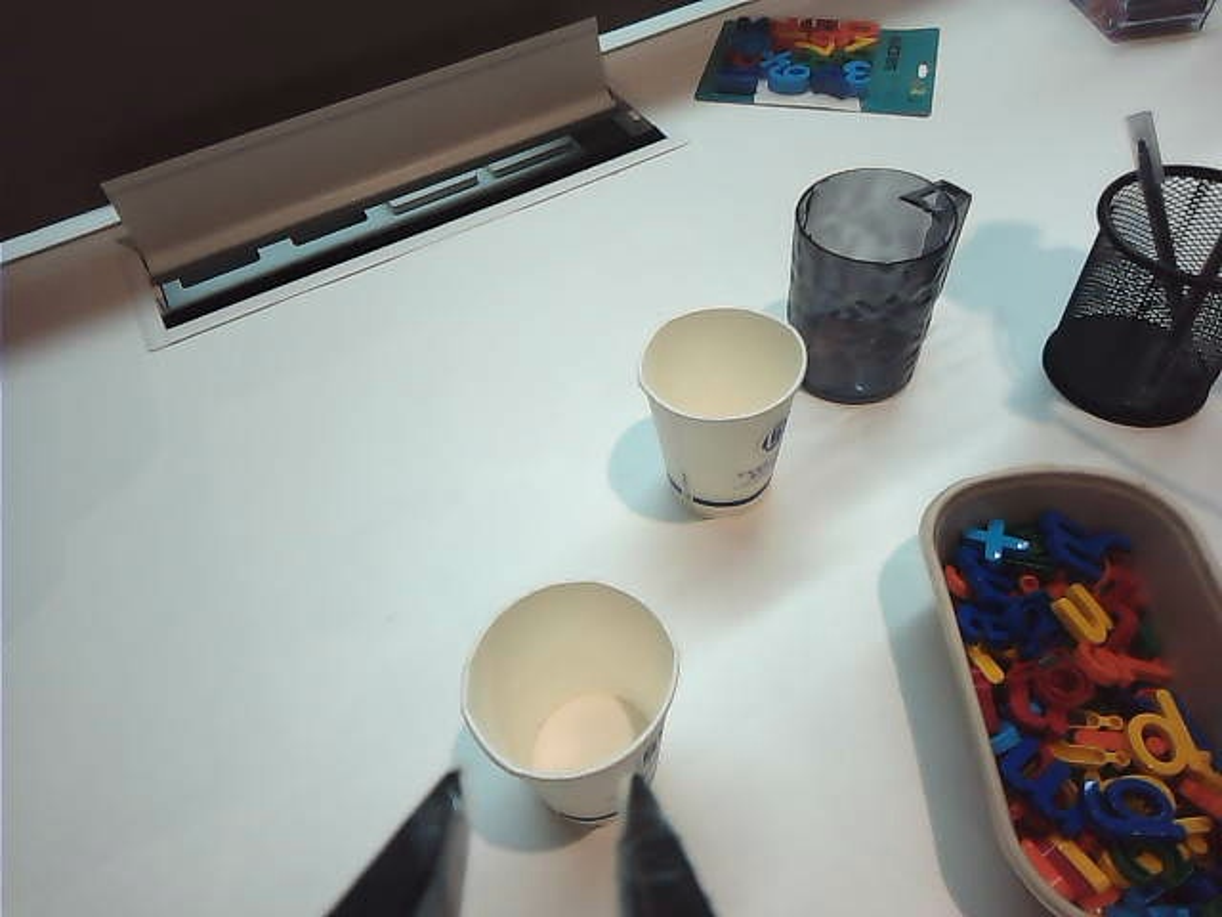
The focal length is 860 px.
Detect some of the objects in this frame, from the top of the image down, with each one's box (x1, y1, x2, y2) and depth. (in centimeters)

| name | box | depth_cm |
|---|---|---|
| colorful plastic letter | [842, 59, 873, 96] | 66.9 |
| colorful plastic letter | [768, 63, 811, 96] | 67.3 |
| black mesh pen holder | [1043, 166, 1222, 426] | 42.3 |
| dark transparent plastic mug | [789, 168, 970, 403] | 47.3 |
| white paper cup | [640, 308, 806, 516] | 42.7 |
| beige plastic tray | [920, 466, 1222, 917] | 35.6 |
| colorful plastic letter | [1039, 510, 1130, 583] | 37.4 |
| white paper cup | [462, 583, 678, 823] | 36.7 |
| colorful plastic letter | [1052, 583, 1113, 644] | 35.8 |
| colorful plastic letter | [968, 644, 1004, 684] | 34.7 |
| colorful plastic letter | [1127, 688, 1212, 778] | 32.7 |
| colorful plastic letter | [1001, 737, 1085, 837] | 31.5 |
| colorful plastic letter | [1050, 741, 1130, 768] | 32.9 |
| colorful plastic letter | [1083, 776, 1186, 841] | 31.1 |
| colorful plastic letter | [1052, 835, 1113, 894] | 30.7 |
| colorful plastic letter | [1020, 839, 1090, 902] | 30.4 |

